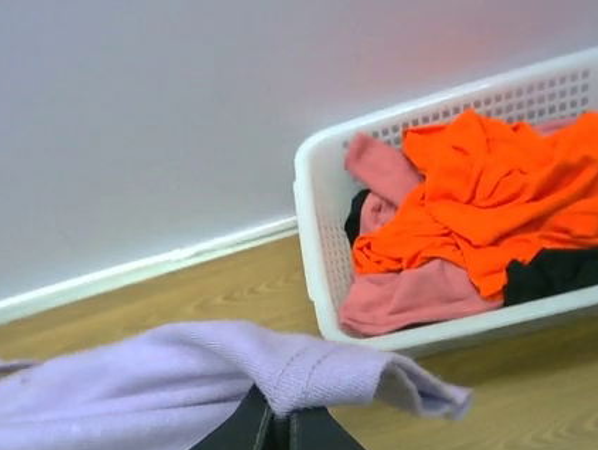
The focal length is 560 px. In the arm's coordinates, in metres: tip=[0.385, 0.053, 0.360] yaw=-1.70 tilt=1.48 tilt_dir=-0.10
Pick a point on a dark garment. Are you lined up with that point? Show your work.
Dark garment: pixel (588, 267)
Where the gripper would land if lowered vertically: (285, 383)
Error right in the image: about 0.161 m
Error up in the image: about 0.199 m
Image right, in the arm's axes = (cos(yaw), sin(yaw)) = (cos(-1.70), sin(-1.70)) = (-0.129, -0.992)
Image up, in the arm's axes = (-sin(yaw), cos(yaw)) = (0.992, -0.129)
Move = error right * image right + error up * image up = 0.161 * (-0.129, -0.992) + 0.199 * (0.992, -0.129) = (0.177, -0.185) m
New position = tip + move = (0.385, 0.053) + (0.177, -0.185) = (0.562, -0.132) m
Length of the move = sqrt(0.177^2 + (-0.185)^2) = 0.256 m
Lined up (within 0.02 m)? 0.256 >= 0.02, so no
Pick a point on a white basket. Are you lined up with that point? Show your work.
White basket: pixel (319, 193)
Where the gripper would land if lowered vertically: (285, 383)
Error right in the image: about -0.051 m (measured parallel to the ground, though from here the point appears right of the landing spot)
Error up in the image: about 0.338 m
Image right, in the arm's axes = (cos(yaw), sin(yaw)) = (cos(-1.70), sin(-1.70)) = (-0.129, -0.992)
Image up, in the arm's axes = (-sin(yaw), cos(yaw)) = (0.992, -0.129)
Move = error right * image right + error up * image up = -0.051 * (-0.129, -0.992) + 0.338 * (0.992, -0.129) = (0.342, 0.007) m
New position = tip + move = (0.385, 0.053) + (0.342, 0.007) = (0.727, 0.060) m
Length of the move = sqrt(0.342^2 + 0.007^2) = 0.342 m
Lined up (within 0.02 m)? 0.342 >= 0.02, so no
